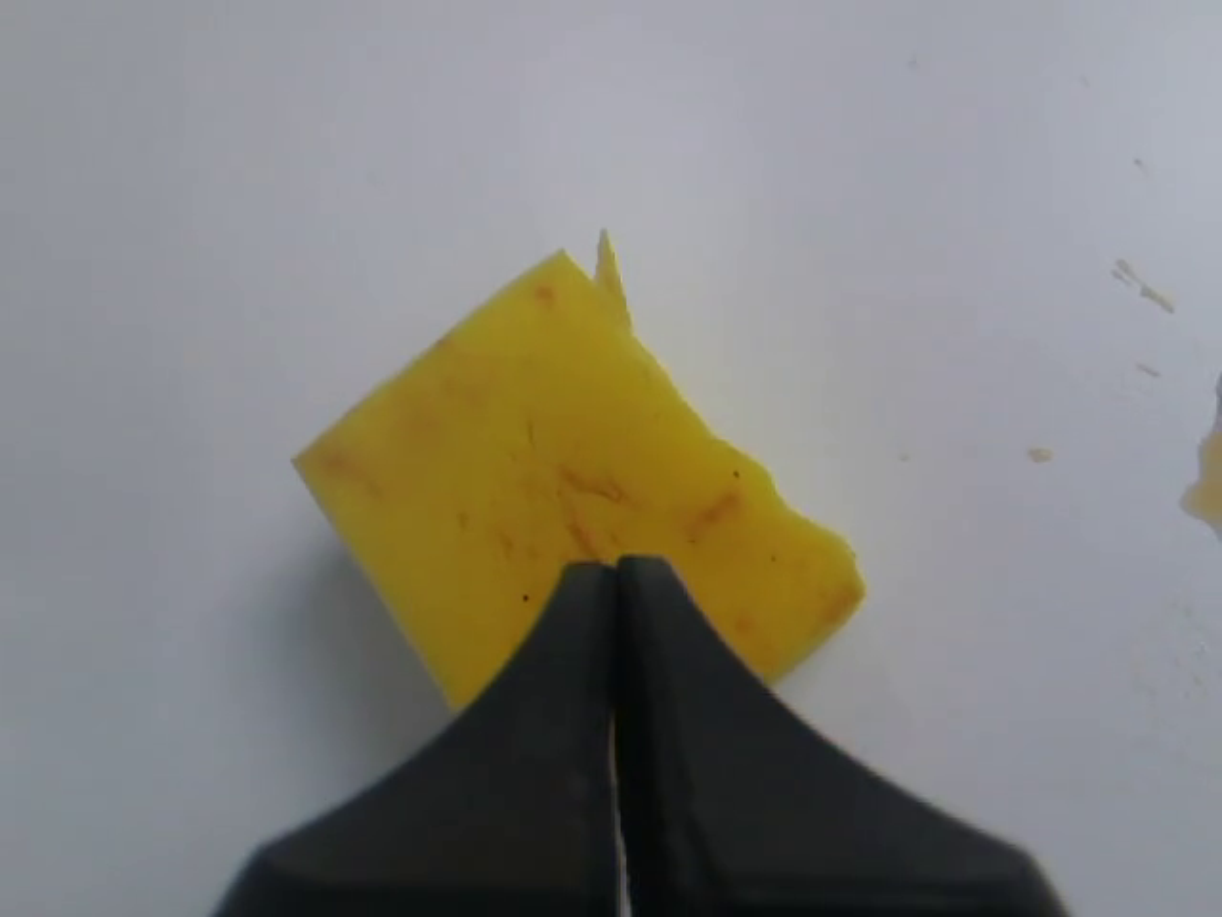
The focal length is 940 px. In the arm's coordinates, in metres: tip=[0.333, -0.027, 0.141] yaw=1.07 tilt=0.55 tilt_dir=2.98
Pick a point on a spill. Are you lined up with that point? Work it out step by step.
Spill: pixel (1203, 497)
Going straight down, the gripper lands at: (724, 607)
Gap right in the image ≈ 0.132 m
Gap up in the image ≈ 0.031 m
Image right, in the arm's axes = (cos(yaw), sin(yaw)) = (cos(1.07), sin(1.07)) = (0.480, 0.877)
Image up, in the arm's axes = (-sin(yaw), cos(yaw)) = (-0.877, 0.480)
Move = gap right × image right + gap up × image up = 0.132 × (0.480, 0.877) + 0.031 × (-0.877, 0.480) = (0.036, 0.131) m
New position = tip + move = (0.333, -0.027) + (0.036, 0.131) = (0.369, 0.104) m
Length of the move = √(0.036² + 0.131²) = 0.136 m
Lined up (within 0.02 m)? 0.136 ≥ 0.02, so no
